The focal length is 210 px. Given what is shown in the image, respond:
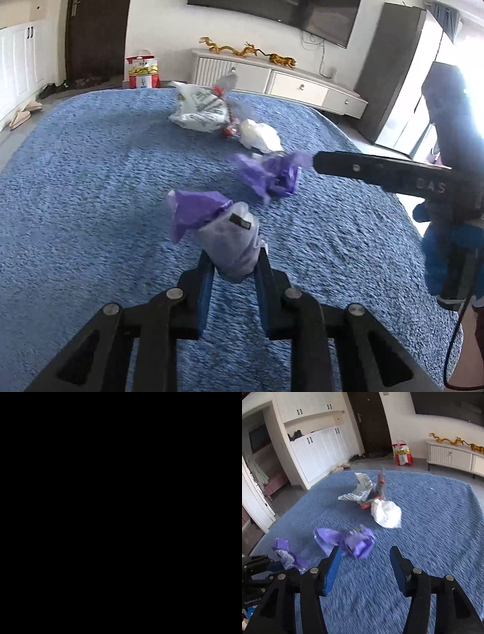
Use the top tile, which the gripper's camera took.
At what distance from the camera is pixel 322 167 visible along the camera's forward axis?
0.161 m

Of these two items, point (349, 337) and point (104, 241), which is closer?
point (349, 337)

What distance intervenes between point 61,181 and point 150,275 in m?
0.152

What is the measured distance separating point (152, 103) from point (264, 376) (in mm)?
395

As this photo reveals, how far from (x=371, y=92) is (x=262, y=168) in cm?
236.4

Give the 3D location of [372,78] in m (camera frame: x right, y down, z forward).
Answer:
(1.432, -1.276, 1.715)

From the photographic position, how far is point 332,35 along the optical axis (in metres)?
1.472

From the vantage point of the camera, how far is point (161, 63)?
1476mm

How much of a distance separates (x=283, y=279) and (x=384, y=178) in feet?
0.278

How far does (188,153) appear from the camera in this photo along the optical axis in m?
0.242

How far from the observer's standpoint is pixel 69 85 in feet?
4.739

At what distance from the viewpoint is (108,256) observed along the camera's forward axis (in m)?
0.133

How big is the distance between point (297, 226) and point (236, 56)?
5.508 feet

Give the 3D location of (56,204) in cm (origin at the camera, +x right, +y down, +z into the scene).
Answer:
(-17.9, 0.8, 14.6)

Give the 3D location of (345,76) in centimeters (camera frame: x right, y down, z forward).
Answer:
(115.8, -133.2, 187.7)

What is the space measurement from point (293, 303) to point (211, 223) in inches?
2.01

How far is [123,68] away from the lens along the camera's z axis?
1.768 metres

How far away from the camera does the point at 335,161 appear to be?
15.0cm

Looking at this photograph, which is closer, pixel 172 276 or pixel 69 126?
pixel 172 276

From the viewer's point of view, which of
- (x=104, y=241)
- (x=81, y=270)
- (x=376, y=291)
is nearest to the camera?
(x=81, y=270)

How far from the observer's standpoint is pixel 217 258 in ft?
0.329

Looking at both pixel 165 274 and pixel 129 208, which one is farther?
pixel 129 208

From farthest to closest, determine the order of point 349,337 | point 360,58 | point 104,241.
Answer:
point 360,58 > point 104,241 > point 349,337
